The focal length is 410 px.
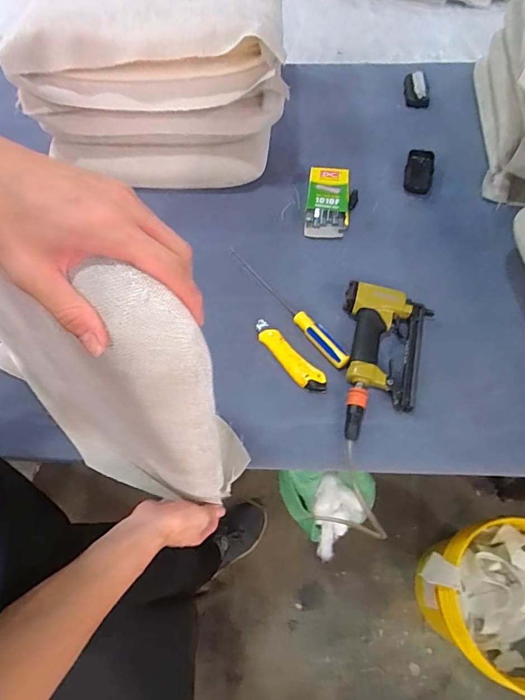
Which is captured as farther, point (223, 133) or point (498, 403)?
point (223, 133)

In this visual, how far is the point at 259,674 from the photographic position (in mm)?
1119

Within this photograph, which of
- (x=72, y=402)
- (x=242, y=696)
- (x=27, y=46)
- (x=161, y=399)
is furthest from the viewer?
(x=242, y=696)

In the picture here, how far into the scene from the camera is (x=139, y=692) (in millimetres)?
752

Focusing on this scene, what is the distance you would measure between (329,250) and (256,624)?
3.470 ft

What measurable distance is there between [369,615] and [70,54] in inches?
57.55

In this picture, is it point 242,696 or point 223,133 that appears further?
point 242,696

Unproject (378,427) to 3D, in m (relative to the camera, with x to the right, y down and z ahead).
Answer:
(0.172, 0.115, 0.614)

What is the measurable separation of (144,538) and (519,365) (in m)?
0.577

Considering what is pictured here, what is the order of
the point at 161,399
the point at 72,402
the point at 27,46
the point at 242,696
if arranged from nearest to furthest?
1. the point at 161,399
2. the point at 72,402
3. the point at 27,46
4. the point at 242,696

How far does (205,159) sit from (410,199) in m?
0.410

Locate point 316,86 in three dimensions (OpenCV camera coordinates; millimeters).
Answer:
(135, -661, 1038)

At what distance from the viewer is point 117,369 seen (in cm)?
29.5

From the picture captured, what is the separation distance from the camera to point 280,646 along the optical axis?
3.761 feet

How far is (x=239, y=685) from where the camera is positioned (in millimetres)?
1107

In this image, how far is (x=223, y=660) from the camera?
44.80 inches

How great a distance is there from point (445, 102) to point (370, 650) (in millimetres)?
1400

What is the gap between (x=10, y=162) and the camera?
0.251 m

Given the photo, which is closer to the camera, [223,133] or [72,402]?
[72,402]

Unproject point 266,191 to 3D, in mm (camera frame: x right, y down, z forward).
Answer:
(7, -319, 830)

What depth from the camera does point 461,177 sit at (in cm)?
84.5

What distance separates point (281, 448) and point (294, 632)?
34.10 inches

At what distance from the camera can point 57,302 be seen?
0.253 meters
